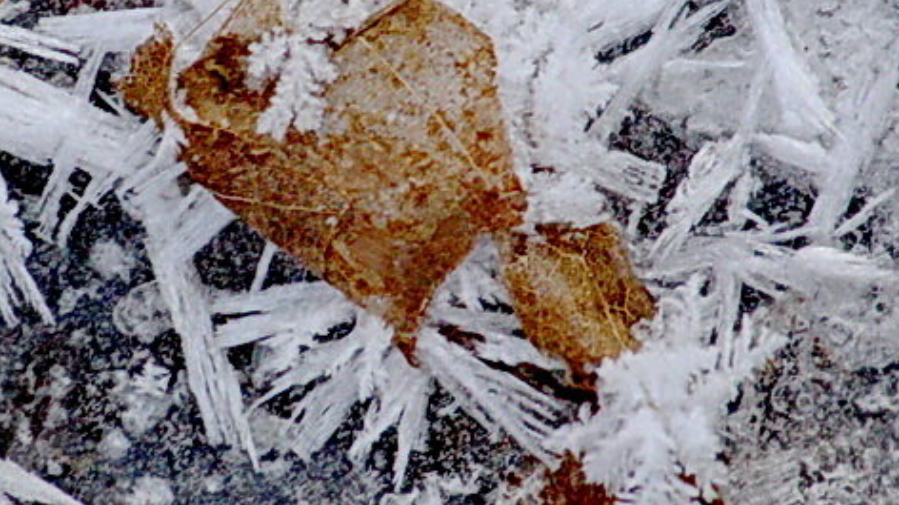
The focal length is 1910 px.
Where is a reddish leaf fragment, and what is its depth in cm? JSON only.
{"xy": [360, 151], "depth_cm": 17.6}
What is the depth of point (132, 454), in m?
0.19
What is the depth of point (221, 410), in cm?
18.6
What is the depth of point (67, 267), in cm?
18.7
